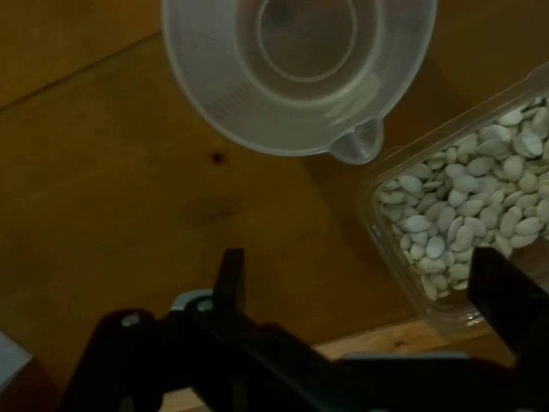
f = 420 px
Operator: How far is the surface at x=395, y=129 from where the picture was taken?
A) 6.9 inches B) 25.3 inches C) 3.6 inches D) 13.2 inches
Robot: D
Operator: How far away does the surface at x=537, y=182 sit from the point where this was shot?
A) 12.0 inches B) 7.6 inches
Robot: A
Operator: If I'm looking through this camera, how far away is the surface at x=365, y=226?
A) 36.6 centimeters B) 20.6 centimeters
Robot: A
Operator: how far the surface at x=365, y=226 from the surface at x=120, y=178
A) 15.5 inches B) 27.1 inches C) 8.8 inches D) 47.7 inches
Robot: C
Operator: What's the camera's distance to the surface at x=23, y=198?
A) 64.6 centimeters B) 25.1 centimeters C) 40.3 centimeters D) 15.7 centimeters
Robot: C
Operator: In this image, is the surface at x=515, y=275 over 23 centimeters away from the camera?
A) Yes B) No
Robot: B
